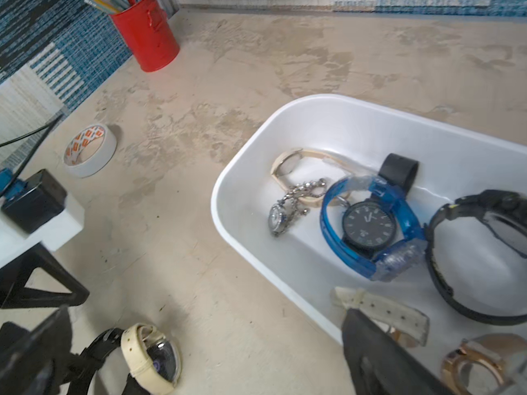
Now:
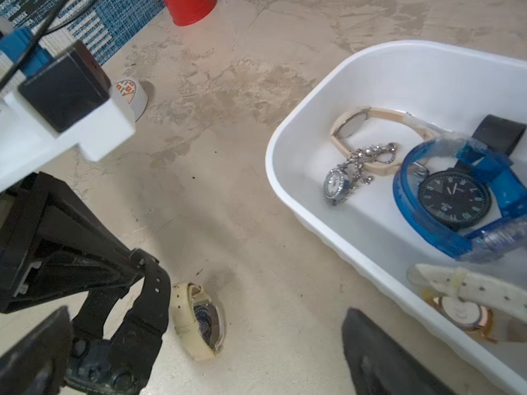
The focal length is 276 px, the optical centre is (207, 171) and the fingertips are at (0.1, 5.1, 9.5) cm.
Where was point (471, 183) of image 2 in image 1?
[382, 211]
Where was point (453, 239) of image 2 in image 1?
[362, 262]
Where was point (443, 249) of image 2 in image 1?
[359, 271]
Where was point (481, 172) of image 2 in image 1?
[387, 203]
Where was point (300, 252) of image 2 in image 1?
[250, 282]
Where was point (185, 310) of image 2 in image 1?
[137, 351]
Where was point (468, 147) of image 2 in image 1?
[374, 182]
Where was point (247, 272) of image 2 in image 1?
[205, 304]
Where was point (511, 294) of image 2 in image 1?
[391, 308]
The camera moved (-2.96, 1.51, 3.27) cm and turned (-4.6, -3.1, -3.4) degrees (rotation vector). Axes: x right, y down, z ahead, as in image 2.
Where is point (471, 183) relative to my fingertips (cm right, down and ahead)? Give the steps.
Match in image 1: (382, 211)
Lens distortion: small
With the camera's turn undone = (382, 211) rotated by (4.6, 3.1, 3.4) degrees = (400, 201)
Disparity in x = 400 - 471 = -71 px
Pixels from centre = 400 - 207 = 193 px
Depth = (focal length * move right - pixels from centre * move ahead) / disparity = (276 * (-2.96) - 193 * 3.27) / (-71) = (-816.96 - 631.11) / (-71) = -1448.07 / (-71) = 20.4 cm
Right of the camera = (x - centre x) * depth / focal length = (471 - 207) * 20.4 / 276 = 19.5 cm
Down from the camera = (y - centre y) * depth / focal length = (183 - 171) * 20.4 / 276 = 0.9 cm
From the fingertips = (right, down, depth) - fingertips = (19.5, 0.9, 20.4) - (0.1, 5.1, 9.5) = (19.4, -4.2, 10.9) cm
Would the fingertips close on that exact spot? no
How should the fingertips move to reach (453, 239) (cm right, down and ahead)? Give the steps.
Match in image 1: (362, 262)
Lens distortion: small
With the camera's turn undone = (362, 262) rotated by (4.6, 3.1, 3.4) degrees = (373, 250)
Disparity in x = 373 - 453 = -80 px
Pixels from centre = 373 - 207 = 166 px
Depth = (focal length * move right - pixels from centre * move ahead) / disparity = (276 * (-2.96) - 166 * 3.27) / (-80) = (-816.96 - 542.82) / (-80) = -1359.78 / (-80) = 17.0 cm
Right of the camera ~ 15.2 cm
Down from the camera ~ 3.9 cm
From the fingertips = (right, down, depth) - fingertips = (15.2, 3.9, 17.0) - (0.1, 5.1, 9.5) = (15.1, -1.2, 7.5) cm
Would the fingertips close on that exact spot? no
